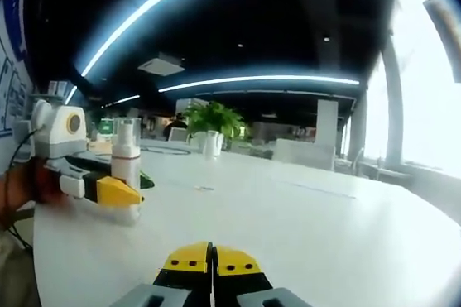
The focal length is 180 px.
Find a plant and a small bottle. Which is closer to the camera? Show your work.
Plant: pixel (212, 117), depth ≈ 92.2 cm
Small bottle: pixel (123, 166), depth ≈ 16.1 cm
Depths: 16.1 < 92.2
Answer: small bottle
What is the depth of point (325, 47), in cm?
210.9
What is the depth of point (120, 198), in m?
0.150
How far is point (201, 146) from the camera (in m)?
1.032
